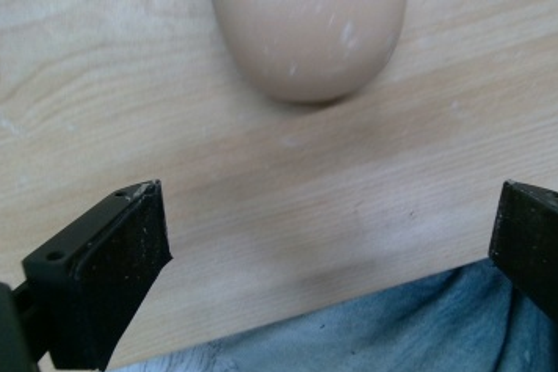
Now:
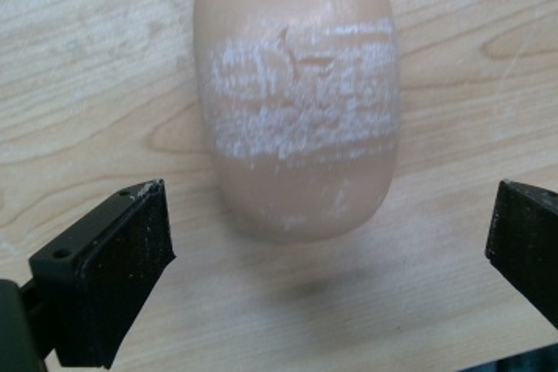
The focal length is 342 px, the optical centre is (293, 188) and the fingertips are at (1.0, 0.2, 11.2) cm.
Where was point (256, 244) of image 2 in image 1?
[264, 118]
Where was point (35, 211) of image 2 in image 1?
[33, 84]
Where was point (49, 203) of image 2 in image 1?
[47, 75]
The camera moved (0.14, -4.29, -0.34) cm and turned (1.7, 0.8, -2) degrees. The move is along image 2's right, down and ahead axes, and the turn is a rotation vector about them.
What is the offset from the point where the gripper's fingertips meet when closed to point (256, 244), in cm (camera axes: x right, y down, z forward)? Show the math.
Match in image 1: (264, 118)
Lens distortion: small
Without the rotation = (264, 118) rotated by (-1.7, -0.8, 2) degrees = (262, 127)
Disparity in y = 127 - 244 = -117 px
Pixels from centre = 127 - 188 = -61 px
Depth = (focal length * move down - pixels from centre * move ahead) / disparity = (342 * (-4.29) - (-61) * (-0.34)) / (-117) = (-1467.18 - 20.74) / (-117) = -1487.92 / (-117) = 12.7 cm
Right of the camera = (x - centre x) * depth / focal length = (256 - 293) * 12.7 / 342 = -1.4 cm
Down from the camera = (y - centre y) * depth / focal length = (244 - 188) * 12.7 / 342 = 2.1 cm
From the fingertips = (right, down, depth) - fingertips = (-1.4, 2.1, 12.7) - (1.0, 0.2, 11.2) = (-2.4, 1.9, 1.5) cm
Between the fingers? no
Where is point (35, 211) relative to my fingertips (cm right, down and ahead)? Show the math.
Match in image 1: (33, 84)
Lens distortion: small
Without the rotation = (33, 84) rotated by (-1.7, -0.8, 2) degrees = (31, 85)
Disparity in y = 85 - 211 = -126 px
Pixels from centre = 85 - 188 = -103 px
Depth = (focal length * move down - pixels from centre * move ahead) / disparity = (342 * (-4.29) - (-103) * (-0.34)) / (-126) = (-1467.18 - 35.02) / (-126) = -1502.2 / (-126) = 11.9 cm
Right of the camera = (x - centre x) * depth / focal length = (35 - 293) * 11.9 / 342 = -9.0 cm
Down from the camera = (y - centre y) * depth / focal length = (211 - 188) * 11.9 / 342 = 0.8 cm
From the fingertips = (right, down, depth) - fingertips = (-9.0, 0.8, 11.9) - (1.0, 0.2, 11.2) = (-10.0, 0.6, 0.7) cm
Between the fingers? no
